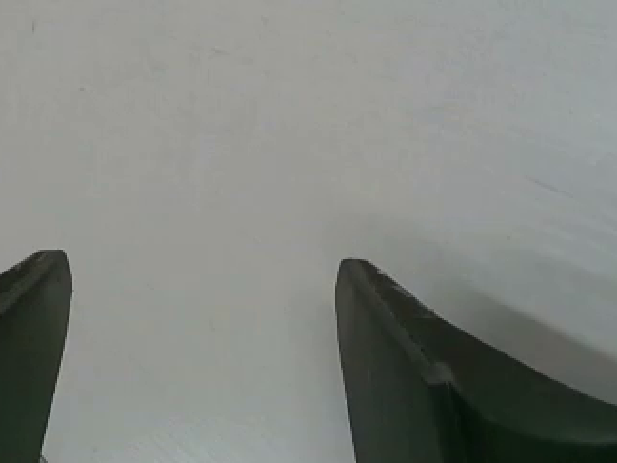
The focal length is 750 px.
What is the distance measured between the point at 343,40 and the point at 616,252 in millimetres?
86

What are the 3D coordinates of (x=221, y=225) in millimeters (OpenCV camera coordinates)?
(-29, -2, 243)

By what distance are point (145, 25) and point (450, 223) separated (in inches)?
5.60

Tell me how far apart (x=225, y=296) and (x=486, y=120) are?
4.33 inches

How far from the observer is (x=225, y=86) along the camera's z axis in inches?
9.22

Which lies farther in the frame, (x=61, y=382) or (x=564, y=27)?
(x=61, y=382)

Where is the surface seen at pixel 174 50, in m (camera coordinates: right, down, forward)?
(-0.046, -0.062, 0.251)

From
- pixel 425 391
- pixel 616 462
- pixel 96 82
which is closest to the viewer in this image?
pixel 616 462

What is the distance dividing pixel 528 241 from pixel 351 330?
0.175ft

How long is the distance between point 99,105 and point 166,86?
4.7cm

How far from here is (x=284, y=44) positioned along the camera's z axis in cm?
21.4

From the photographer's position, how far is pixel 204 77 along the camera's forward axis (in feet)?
0.790

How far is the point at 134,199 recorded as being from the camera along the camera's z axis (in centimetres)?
27.9

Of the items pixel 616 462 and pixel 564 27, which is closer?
pixel 616 462

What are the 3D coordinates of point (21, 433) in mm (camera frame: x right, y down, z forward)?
(-46, 33, 117)

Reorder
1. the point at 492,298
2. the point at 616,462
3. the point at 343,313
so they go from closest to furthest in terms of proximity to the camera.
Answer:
the point at 616,462 → the point at 343,313 → the point at 492,298

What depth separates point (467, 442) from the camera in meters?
0.074

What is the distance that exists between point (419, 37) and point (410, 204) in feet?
0.134

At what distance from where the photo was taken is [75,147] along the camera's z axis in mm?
308

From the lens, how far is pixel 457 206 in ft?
0.587

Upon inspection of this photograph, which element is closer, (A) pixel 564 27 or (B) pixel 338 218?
(A) pixel 564 27

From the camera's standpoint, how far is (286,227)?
221 mm

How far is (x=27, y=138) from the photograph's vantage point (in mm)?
341
